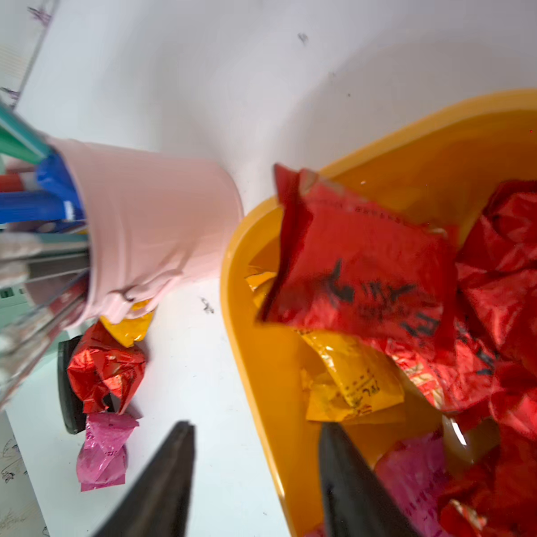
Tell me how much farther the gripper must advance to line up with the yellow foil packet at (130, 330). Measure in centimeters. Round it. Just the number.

16

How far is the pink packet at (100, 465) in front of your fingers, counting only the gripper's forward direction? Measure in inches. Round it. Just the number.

5

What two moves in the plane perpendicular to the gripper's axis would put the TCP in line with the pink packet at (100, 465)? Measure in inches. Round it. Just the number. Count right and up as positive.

-6, -9

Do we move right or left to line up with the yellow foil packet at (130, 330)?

left

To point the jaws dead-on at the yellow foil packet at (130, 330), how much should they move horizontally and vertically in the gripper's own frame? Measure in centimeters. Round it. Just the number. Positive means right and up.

-11, -8

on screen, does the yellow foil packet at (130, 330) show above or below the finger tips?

above

